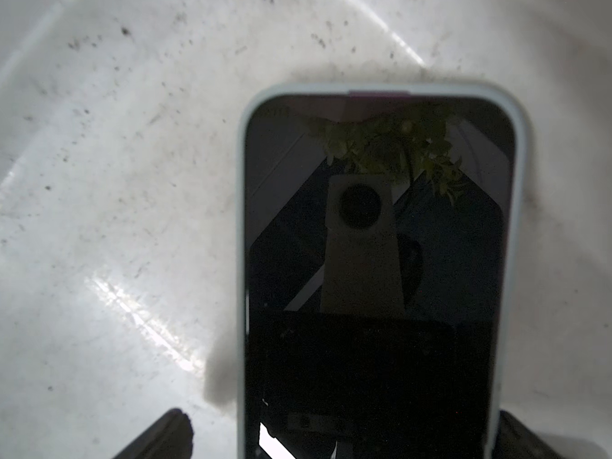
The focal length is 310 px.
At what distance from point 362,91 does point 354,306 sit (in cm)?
5.7

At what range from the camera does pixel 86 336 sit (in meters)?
0.107

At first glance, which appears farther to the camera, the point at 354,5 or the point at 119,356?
the point at 119,356

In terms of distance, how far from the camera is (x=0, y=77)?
0.096 m

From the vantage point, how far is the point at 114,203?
0.099 metres

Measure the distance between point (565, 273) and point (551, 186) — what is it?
26 millimetres

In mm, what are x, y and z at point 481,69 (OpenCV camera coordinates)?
(46, -38, 77)

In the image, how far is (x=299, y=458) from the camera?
95 millimetres

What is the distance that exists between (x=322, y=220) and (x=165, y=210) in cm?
4.8

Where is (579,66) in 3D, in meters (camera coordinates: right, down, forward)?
(0.071, -0.039, 0.074)

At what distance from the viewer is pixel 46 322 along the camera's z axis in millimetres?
108

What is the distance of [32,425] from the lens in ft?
0.376

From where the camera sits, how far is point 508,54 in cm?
7.7

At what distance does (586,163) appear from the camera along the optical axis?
7.8cm

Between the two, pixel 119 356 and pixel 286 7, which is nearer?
pixel 286 7

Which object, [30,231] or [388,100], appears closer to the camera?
[388,100]

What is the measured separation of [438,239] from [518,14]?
0.056 meters

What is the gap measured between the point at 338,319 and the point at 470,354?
4.0 centimetres

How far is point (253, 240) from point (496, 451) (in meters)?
0.090

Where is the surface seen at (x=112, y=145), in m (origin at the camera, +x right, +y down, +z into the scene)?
(-0.056, -0.023, 0.097)

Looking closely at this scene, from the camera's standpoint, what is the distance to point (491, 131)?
3.12 inches
